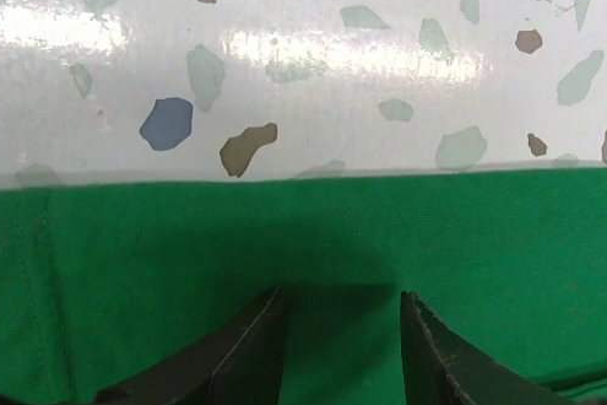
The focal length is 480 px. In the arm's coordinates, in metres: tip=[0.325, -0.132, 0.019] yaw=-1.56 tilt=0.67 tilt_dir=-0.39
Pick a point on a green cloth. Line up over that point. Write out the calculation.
Green cloth: at (573, 273)
Spot straight below the gripper: (339, 294)
Gap right in the image ≈ 0.092 m
Gap up in the image ≈ -0.003 m
Image right, in the arm's axes = (cos(yaw), sin(yaw)) = (cos(-1.56), sin(-1.56)) = (0.011, -1.000)
Image up, in the arm's axes = (-sin(yaw), cos(yaw)) = (1.000, 0.011)
Move = gap right · image right + gap up · image up = 0.092 · (0.011, -1.000) + (-0.003) · (1.000, 0.011) = (-0.002, -0.092) m
Target = tip + move = (0.325, -0.132) + (-0.002, -0.092) = (0.323, -0.224) m
Length of the move = √((-0.002)² + (-0.092)²) = 0.092 m
Lined up to begin with (within 0.02 m)? 0.092 ≥ 0.02, so no
